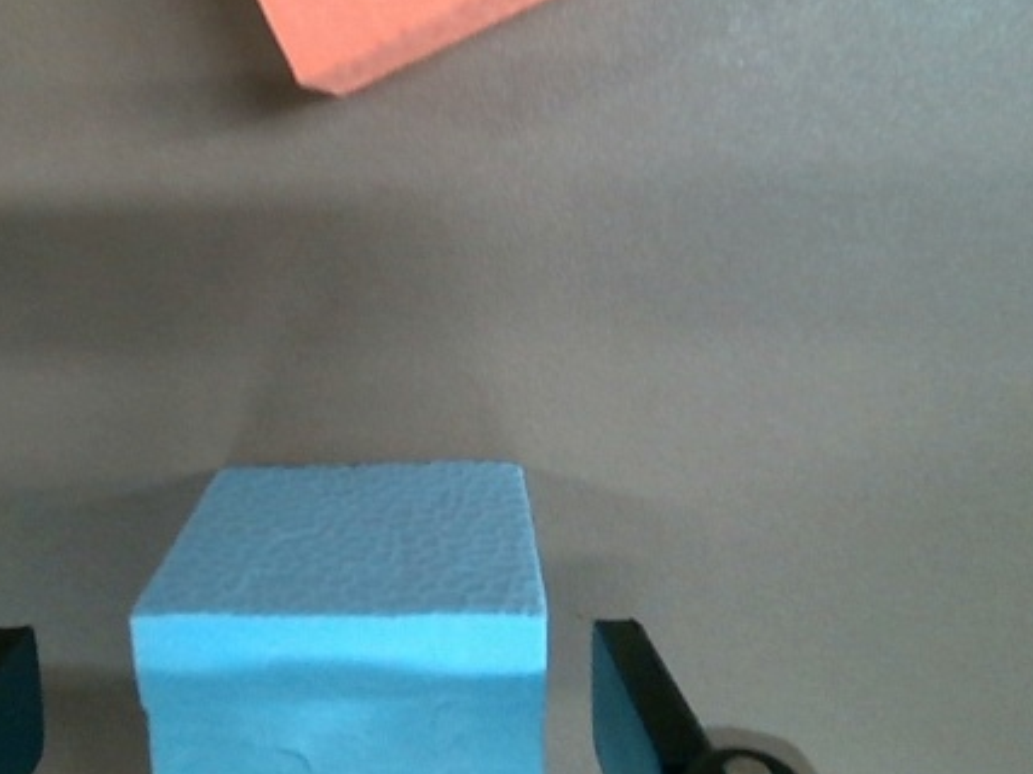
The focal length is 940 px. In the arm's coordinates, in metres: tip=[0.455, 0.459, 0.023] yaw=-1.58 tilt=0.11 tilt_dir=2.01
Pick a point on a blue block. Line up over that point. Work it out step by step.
Blue block: at (337, 627)
Spot straight below the gripper: (316, 639)
Error right in the picture ≈ 0.009 m
Error up in the picture ≈ 0.021 m
Picture right, in the arm's axes = (cos(yaw), sin(yaw)) = (cos(-1.58), sin(-1.58)) = (-0.009, -1.000)
Picture up, in the arm's axes = (-sin(yaw), cos(yaw)) = (1.000, -0.009)
Move = error right · picture right + error up · picture up = 0.009 · (-0.009, -1.000) + 0.021 · (1.000, -0.009) = (0.021, -0.009) m
New position = tip + move = (0.455, 0.459) + (0.021, -0.009) = (0.476, 0.450) m
Length of the move = √(0.021² + (-0.009)²) = 0.023 m
Lined up before the move (within 0.02 m)? 0.023 ≥ 0.02, so no
